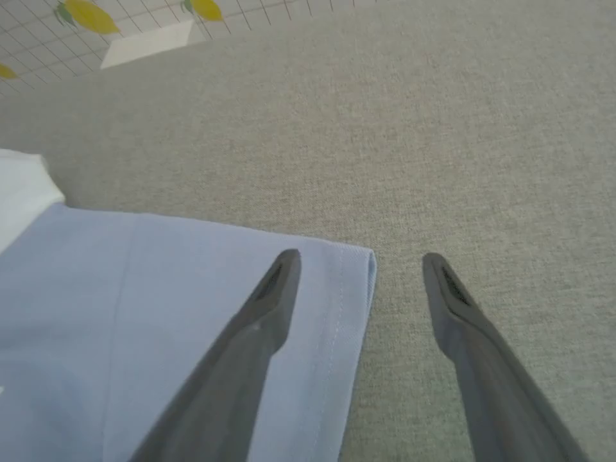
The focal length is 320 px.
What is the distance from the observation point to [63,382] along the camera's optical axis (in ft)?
0.503

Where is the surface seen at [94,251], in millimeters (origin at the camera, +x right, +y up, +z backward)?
(-115, -11, -185)

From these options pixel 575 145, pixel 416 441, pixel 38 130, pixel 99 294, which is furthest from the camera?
pixel 38 130

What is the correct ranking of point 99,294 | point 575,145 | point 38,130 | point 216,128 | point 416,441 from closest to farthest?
1. point 416,441
2. point 575,145
3. point 99,294
4. point 216,128
5. point 38,130

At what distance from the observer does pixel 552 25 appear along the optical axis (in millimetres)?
186

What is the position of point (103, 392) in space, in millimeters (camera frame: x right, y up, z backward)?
(-91, -72, -151)

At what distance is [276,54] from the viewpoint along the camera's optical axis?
9.45 inches

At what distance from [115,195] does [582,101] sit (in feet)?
0.908

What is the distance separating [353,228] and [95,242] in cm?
14.3

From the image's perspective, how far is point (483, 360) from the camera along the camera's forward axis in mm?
65

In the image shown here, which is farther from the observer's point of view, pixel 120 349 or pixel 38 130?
pixel 38 130

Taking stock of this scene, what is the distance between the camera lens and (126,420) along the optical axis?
13.9 centimetres

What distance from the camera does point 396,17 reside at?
0.230 m

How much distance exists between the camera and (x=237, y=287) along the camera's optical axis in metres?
0.156

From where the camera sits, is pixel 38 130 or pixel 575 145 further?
pixel 38 130

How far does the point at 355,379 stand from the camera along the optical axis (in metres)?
0.126

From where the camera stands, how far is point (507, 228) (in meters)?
0.135

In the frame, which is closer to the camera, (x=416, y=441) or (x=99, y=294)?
(x=416, y=441)

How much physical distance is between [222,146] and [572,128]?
0.198 m

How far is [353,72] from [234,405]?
8.04 inches

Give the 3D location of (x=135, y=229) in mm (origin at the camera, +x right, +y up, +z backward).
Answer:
(-94, 1, -186)

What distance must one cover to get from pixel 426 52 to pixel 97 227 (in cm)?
22.8

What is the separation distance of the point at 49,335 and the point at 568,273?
0.246 metres
